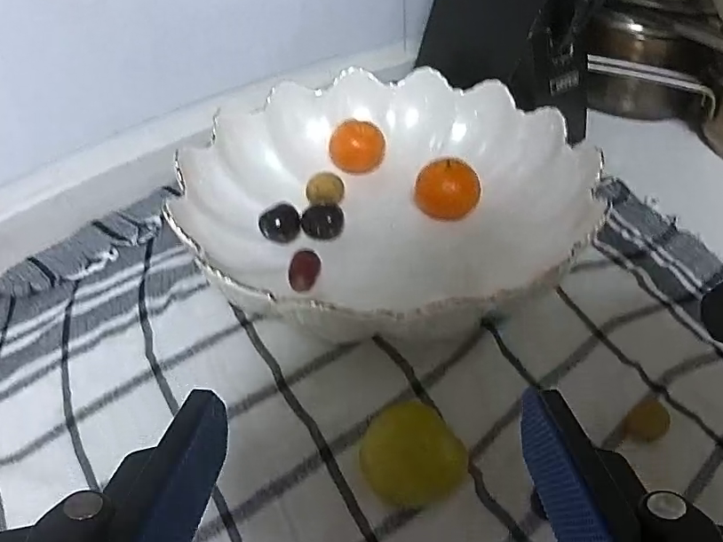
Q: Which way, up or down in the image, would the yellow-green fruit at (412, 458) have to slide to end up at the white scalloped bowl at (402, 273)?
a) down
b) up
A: b
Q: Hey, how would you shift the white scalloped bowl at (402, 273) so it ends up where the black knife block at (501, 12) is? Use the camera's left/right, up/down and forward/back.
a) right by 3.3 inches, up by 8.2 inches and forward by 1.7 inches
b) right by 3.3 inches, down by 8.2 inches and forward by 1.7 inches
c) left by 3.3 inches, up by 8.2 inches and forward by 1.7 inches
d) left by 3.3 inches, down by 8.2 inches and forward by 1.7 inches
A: a
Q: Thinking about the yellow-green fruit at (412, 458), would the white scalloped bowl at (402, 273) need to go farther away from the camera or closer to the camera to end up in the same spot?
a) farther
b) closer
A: b
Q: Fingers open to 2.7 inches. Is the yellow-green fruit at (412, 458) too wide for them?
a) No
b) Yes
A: a
